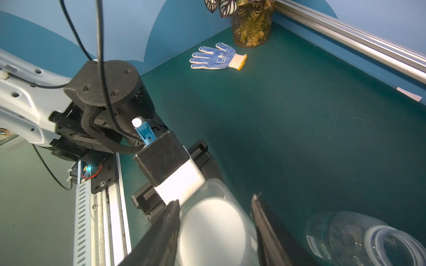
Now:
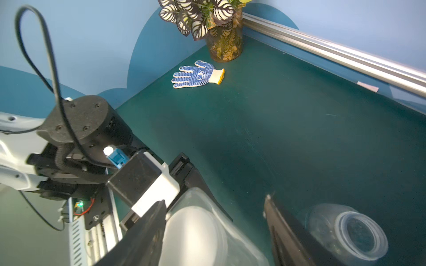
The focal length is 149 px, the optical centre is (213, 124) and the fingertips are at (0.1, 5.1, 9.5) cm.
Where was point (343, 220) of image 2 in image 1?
[379, 234]
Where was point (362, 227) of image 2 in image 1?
[402, 246]
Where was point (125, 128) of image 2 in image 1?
[149, 101]
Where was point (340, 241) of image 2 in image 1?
[370, 255]
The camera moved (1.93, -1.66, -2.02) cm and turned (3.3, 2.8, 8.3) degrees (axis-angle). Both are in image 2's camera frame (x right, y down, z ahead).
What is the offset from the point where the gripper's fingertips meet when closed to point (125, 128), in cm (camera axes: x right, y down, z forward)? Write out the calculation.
Match in image 1: (149, 101)
Lens distortion: small, but non-square pixels can throw off triangulation
Depth ≈ 21.3 cm
Right of the camera ≈ -12.5 cm
Down from the camera ≈ 0.4 cm
From the fingertips = (right, down, depth) − fingertips = (-12.5, 0.4, 21.3) − (0.1, 5.1, 9.5) = (-12.6, -4.7, 11.8) cm
Would the fingertips close on that exact spot? no
